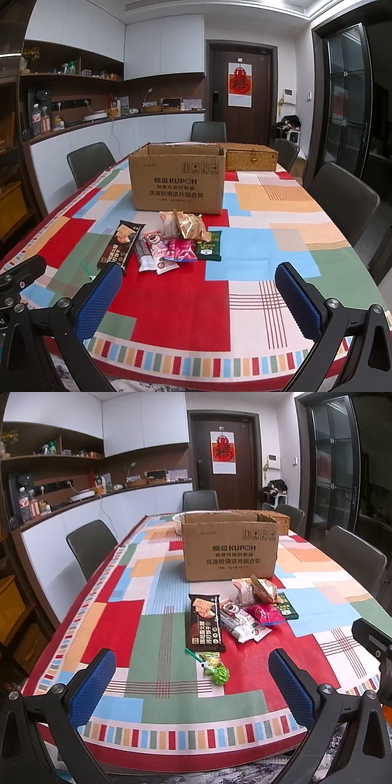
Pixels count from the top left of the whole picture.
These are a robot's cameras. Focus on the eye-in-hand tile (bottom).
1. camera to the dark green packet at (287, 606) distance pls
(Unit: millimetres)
353 mm, roughly.
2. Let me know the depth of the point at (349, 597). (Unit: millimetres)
About 379 mm from the camera.
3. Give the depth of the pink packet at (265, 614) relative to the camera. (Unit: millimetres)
The depth is 315 mm.
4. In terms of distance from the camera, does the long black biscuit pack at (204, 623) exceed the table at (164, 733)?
Yep.
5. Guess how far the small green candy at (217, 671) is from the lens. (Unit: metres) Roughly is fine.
That's 0.24 m.
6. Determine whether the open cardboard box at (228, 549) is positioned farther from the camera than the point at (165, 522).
Nope.
